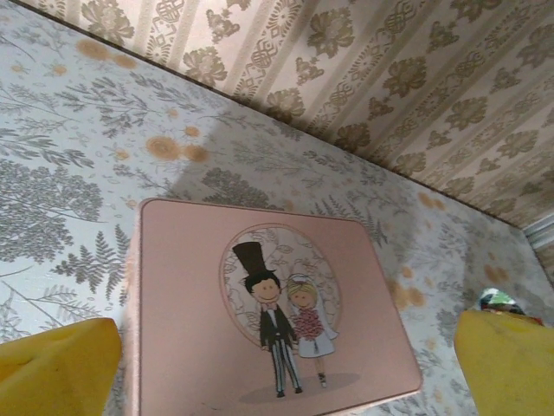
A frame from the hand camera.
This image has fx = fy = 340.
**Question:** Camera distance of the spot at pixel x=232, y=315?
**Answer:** 0.25m.

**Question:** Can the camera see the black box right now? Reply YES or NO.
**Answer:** NO.

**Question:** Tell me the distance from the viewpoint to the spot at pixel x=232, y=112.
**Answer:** 0.53m.

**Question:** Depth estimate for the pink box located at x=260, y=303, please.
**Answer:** 0.27m.

